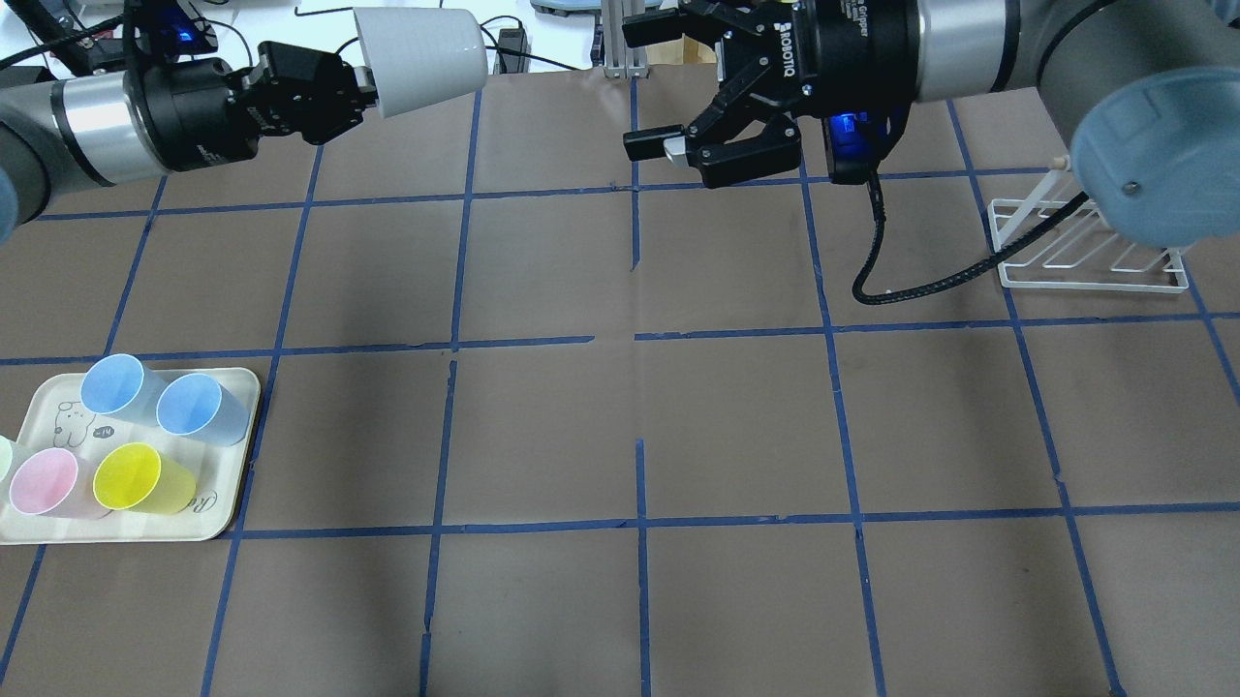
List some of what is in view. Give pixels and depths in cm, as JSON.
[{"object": "pink plastic cup", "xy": [48, 481], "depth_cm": 79.6}, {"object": "yellow plastic cup", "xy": [131, 476], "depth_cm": 80.4}, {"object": "cream plastic tray", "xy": [217, 469], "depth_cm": 83.7}]
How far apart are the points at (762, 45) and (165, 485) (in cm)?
78.3
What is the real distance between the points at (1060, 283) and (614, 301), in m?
0.581
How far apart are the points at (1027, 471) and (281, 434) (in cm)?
90.8
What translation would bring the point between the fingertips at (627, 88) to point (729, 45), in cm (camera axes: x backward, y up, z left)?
2.1, 1.9, -6.3
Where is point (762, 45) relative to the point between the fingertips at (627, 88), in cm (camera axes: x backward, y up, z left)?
2.9, 1.5, -8.2
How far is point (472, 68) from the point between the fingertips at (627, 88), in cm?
13.8
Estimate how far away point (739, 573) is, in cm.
75.7
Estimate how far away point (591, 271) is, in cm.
92.8
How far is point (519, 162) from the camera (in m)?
1.012
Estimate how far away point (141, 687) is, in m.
0.743
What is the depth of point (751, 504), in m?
0.789
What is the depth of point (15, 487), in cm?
76.4
